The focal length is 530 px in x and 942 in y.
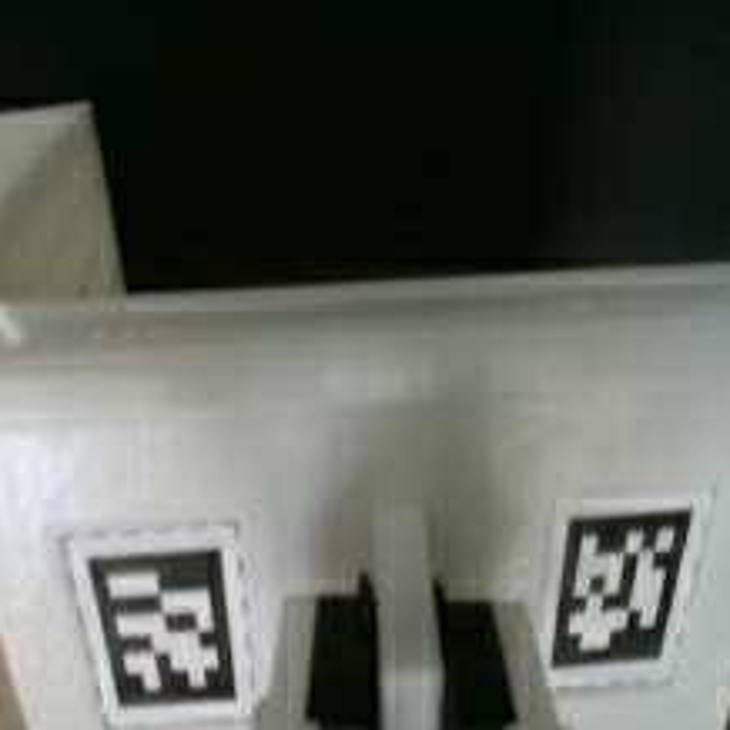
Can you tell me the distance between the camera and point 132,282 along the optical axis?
0.431ft

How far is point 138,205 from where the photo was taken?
12.6cm

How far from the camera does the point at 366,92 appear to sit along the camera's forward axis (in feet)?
0.396

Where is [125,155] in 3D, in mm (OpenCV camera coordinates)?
(-55, -27, 123)

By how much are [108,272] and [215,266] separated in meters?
0.024

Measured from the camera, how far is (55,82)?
118 millimetres

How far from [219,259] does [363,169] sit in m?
0.038

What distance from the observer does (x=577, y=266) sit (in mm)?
135

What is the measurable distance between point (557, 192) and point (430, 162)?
3.2cm

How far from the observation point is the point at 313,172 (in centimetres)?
12.6

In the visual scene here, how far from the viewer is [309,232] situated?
0.425 ft

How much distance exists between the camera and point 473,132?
12.4cm

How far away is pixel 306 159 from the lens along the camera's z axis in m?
0.124

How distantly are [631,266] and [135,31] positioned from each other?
0.403ft

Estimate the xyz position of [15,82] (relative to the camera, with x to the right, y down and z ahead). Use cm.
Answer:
(-7.7, -3.5, 11.7)

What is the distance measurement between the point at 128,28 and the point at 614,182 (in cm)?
11.4

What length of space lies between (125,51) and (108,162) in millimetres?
15

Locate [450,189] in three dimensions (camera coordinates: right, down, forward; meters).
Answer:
(0.021, -0.024, 0.128)
